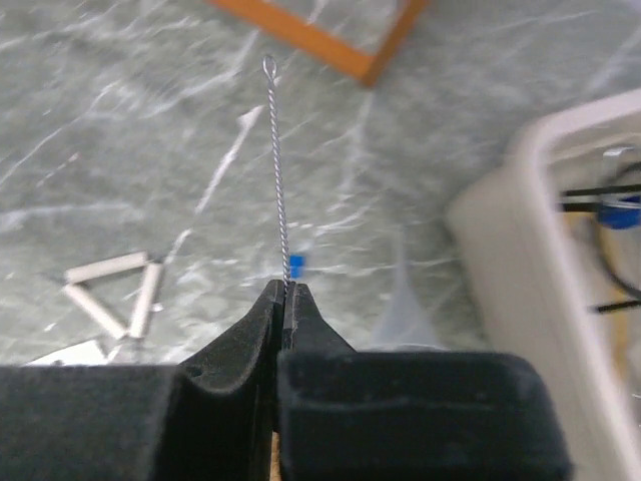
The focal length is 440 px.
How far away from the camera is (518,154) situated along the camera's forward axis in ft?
0.744

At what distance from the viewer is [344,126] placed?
1.178 ft

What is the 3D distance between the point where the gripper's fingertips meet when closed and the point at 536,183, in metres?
0.147

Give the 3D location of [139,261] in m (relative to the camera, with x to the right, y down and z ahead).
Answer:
(-0.134, 0.015, 0.316)

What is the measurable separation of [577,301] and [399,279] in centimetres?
15.1

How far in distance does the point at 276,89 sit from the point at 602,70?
0.997 feet

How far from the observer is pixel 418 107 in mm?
372

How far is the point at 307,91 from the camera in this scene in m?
0.356

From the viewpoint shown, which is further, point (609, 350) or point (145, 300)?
point (609, 350)

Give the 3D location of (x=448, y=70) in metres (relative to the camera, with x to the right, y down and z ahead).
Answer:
(0.111, -0.148, 0.380)

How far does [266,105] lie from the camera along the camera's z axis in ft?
1.146

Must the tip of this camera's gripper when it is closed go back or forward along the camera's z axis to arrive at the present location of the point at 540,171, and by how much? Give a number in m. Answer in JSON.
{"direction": "forward", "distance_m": 0.073}

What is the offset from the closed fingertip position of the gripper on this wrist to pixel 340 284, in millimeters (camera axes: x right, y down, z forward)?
(26, 17, 198)

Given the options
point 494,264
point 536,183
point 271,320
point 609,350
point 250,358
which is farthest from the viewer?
point 609,350

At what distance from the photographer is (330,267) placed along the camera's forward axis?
34.7 centimetres

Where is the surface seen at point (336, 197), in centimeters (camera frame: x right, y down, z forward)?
(1.2, -3.4, 35.3)

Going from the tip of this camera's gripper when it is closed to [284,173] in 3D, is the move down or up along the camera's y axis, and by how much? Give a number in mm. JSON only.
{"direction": "up", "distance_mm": 71}

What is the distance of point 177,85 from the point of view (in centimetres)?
33.8

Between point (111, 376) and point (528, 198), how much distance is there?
0.744 feet

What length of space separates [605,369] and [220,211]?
26.3 centimetres

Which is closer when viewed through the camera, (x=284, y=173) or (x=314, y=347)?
(x=314, y=347)

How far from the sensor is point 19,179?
1.024ft

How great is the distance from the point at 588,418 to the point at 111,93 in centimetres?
38.5

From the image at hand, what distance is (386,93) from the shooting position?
0.368 metres

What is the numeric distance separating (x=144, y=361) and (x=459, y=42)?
14.60 inches

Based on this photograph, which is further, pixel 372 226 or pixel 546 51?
pixel 546 51

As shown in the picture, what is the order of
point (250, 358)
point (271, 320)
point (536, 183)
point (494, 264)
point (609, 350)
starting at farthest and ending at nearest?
1. point (609, 350)
2. point (494, 264)
3. point (536, 183)
4. point (271, 320)
5. point (250, 358)
